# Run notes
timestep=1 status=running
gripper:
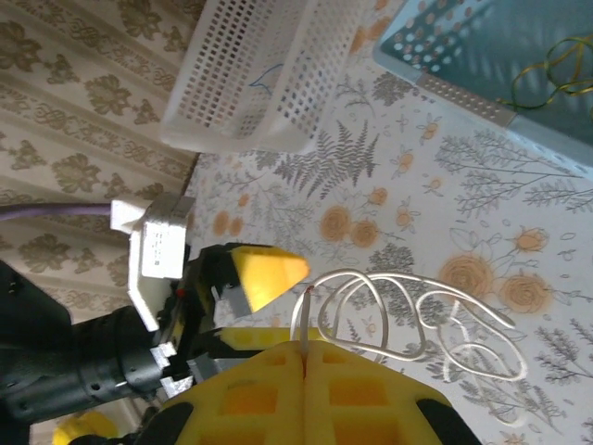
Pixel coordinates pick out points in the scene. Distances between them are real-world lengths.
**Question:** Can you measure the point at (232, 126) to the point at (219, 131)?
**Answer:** The distance is about 0.9 inches.

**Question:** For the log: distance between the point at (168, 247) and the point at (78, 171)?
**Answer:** They're about 19.8 inches apart.

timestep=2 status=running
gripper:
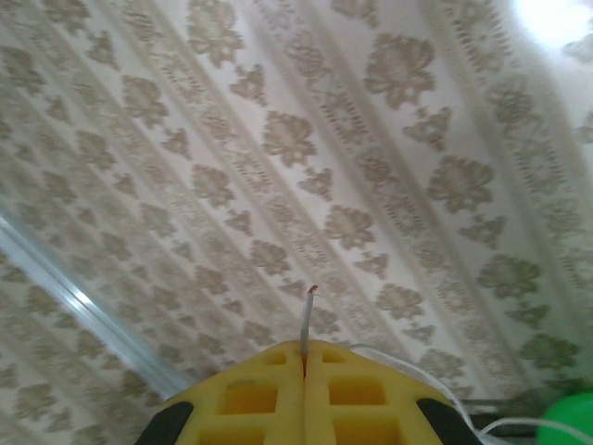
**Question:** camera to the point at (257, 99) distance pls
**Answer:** I'd estimate 15.9 inches.

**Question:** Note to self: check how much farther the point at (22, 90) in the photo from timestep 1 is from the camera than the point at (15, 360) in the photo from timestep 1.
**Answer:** It's 13.4 inches deeper.

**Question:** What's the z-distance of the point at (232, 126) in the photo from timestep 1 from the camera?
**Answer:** Approximately 22.7 inches.

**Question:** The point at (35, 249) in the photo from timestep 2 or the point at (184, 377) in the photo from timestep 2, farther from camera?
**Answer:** Probably the point at (184, 377) in the photo from timestep 2.

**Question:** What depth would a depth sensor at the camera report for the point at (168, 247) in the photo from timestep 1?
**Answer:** Roughly 7.8 inches from the viewpoint.

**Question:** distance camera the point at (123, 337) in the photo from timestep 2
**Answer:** It's roughly 32.0 inches from the lens.

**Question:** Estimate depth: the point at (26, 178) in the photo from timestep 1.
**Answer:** It's roughly 21.7 inches from the lens.

